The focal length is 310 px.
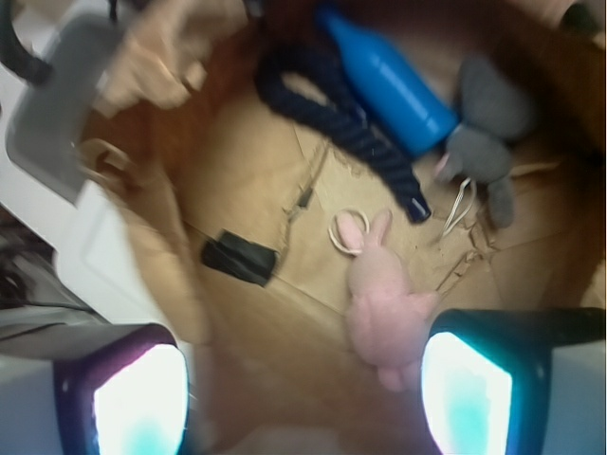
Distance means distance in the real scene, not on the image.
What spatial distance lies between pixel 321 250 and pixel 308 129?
85 millimetres

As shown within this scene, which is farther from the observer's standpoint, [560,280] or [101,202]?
[101,202]

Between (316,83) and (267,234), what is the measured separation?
0.108 m

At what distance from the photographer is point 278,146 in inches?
8.65

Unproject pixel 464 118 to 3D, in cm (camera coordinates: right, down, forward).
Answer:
(10.0, -6.5, 17.2)

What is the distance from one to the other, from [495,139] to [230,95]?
171 mm

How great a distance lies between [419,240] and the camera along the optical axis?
0.198m

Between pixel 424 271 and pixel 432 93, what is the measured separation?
107mm

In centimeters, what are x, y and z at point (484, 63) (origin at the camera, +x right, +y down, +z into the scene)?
(11.2, -9.7, 16.9)

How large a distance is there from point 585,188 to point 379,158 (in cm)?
11.9

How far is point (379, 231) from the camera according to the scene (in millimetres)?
191

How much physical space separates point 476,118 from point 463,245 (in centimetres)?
7.5

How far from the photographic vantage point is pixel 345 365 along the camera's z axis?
18.0cm

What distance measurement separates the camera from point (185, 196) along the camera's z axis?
21.5 cm

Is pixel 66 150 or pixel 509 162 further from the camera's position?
pixel 66 150

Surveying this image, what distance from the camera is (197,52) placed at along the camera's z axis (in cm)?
14.9

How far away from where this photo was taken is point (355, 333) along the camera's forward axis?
16.6cm

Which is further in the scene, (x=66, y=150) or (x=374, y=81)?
(x=66, y=150)

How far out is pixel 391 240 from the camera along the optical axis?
201 millimetres

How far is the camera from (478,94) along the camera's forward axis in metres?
0.166

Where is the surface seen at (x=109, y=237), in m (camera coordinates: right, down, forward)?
(-0.150, 0.005, 0.258)
